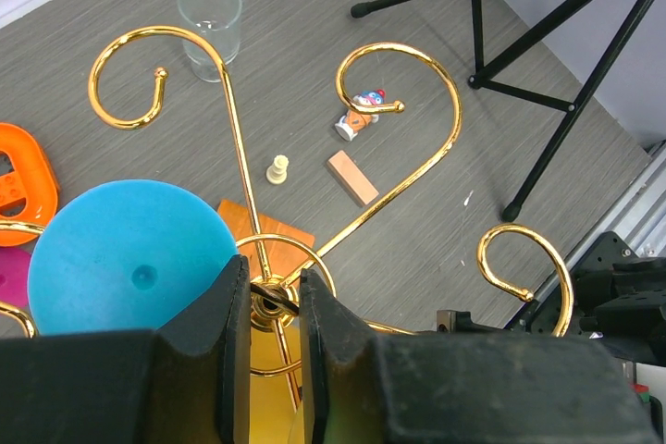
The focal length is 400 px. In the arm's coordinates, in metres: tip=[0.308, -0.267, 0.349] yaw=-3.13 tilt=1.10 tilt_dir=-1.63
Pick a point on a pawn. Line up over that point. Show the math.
Pawn: at (277, 170)
Going straight down, the gripper lands at: (274, 275)
Gap right in the picture ≈ 0.036 m
Gap up in the picture ≈ 0.150 m
Picture right, in the arm's axes = (cos(yaw), sin(yaw)) = (cos(-3.13), sin(-3.13)) = (-1.000, -0.012)
Picture up, in the arm's axes = (-sin(yaw), cos(yaw)) = (0.012, -1.000)
Move = gap right × picture right + gap up × picture up = 0.036 × (-1.000, -0.012) + 0.150 × (0.012, -1.000) = (-0.034, -0.150) m
Target = tip + move = (0.308, -0.267) + (-0.034, -0.150) = (0.274, -0.417) m
Distance to move = √((-0.034)² + (-0.150)²) = 0.154 m
Lined up already (within 0.02 m)? 0.154 ≥ 0.02, so no
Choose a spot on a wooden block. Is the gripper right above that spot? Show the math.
Wooden block: at (357, 184)
Going straight down, the gripper lands at: (274, 275)
Gap right in the picture ≈ 0.141 m
Gap up in the picture ≈ 0.146 m
Picture right, in the arm's axes = (cos(yaw), sin(yaw)) = (cos(-3.13), sin(-3.13)) = (-1.000, -0.012)
Picture up, in the arm's axes = (-sin(yaw), cos(yaw)) = (0.012, -1.000)
Move = gap right × picture right + gap up × picture up = 0.141 × (-1.000, -0.012) + 0.146 × (0.012, -1.000) = (-0.139, -0.148) m
Target = tip + move = (0.308, -0.267) + (-0.139, -0.148) = (0.169, -0.415) m
Distance to move = √((-0.139)² + (-0.148)²) = 0.203 m
Lined up (within 0.02 m)? 0.203 ≥ 0.02, so no
